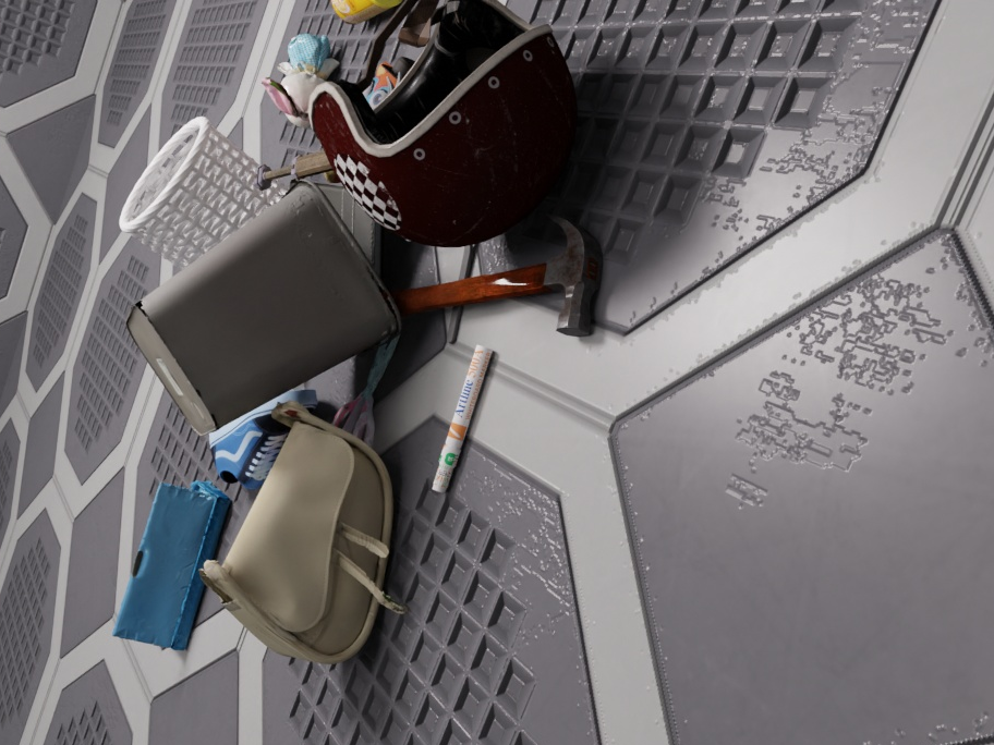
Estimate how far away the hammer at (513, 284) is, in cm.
96.9
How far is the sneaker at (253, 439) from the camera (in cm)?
126.5
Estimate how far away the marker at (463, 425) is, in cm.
96.1
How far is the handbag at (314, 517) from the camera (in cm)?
99.7
